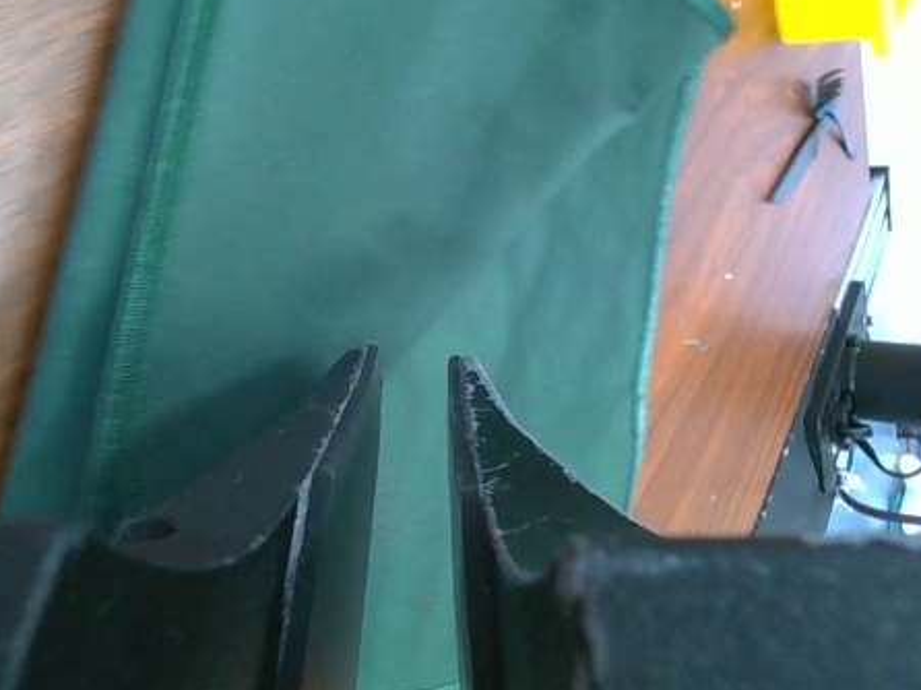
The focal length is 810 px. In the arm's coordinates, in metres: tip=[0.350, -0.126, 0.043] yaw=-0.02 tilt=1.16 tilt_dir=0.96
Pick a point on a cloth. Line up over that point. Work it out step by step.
Cloth: at (409, 60)
Spot straight below the gripper: (304, 358)
Error right in the image ≈ 0.032 m
Error up in the image ≈ 0.068 m
Image right, in the arm's axes = (cos(yaw), sin(yaw)) = (cos(-0.02), sin(-0.02)) = (1.000, -0.020)
Image up, in the arm's axes = (-sin(yaw), cos(yaw)) = (0.020, 1.000)
Move = error right × image right + error up × image up = 0.032 × (1.000, -0.020) + 0.068 × (0.020, 1.000) = (0.033, 0.067) m
Target = tip + move = (0.350, -0.126) + (0.033, 0.067) = (0.383, -0.059) m
Distance to move = √(0.033² + 0.067²) = 0.075 m
Lined up before the move (within 0.02 m)? 0.075 ≥ 0.02, so no
